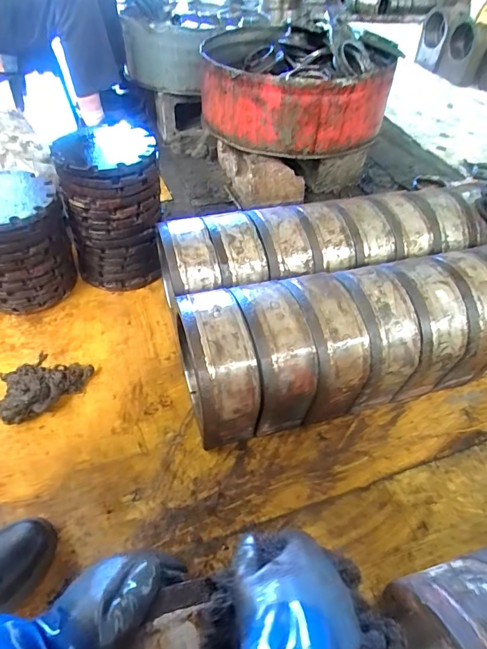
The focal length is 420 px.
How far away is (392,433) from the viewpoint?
2.551 ft

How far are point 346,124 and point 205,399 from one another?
827 millimetres

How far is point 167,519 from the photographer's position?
2.172ft

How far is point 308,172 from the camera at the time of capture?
131.5cm

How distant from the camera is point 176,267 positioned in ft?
2.52

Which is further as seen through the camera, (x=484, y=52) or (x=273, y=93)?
(x=484, y=52)

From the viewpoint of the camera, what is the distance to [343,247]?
827mm

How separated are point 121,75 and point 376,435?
4.702ft

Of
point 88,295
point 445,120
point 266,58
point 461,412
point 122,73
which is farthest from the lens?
point 445,120

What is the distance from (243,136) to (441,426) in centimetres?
87.5

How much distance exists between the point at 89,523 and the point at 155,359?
0.34 meters

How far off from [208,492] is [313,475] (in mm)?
183

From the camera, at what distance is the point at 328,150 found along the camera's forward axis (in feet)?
3.60

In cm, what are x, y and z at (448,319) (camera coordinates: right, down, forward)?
(34.1, -0.8, 69.3)

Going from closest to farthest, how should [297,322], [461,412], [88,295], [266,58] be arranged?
1. [297,322]
2. [461,412]
3. [88,295]
4. [266,58]

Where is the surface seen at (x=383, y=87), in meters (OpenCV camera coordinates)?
(0.365, -0.617, 1.081)

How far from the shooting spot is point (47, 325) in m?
0.92

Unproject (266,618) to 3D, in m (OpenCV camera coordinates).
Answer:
(0.017, 0.217, 0.308)

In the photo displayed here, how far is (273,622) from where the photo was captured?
12.02 inches

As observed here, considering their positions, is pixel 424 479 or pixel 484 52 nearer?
pixel 424 479

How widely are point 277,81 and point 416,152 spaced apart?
79.1cm

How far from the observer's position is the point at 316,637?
0.30 m

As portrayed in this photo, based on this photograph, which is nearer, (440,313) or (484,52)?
(440,313)
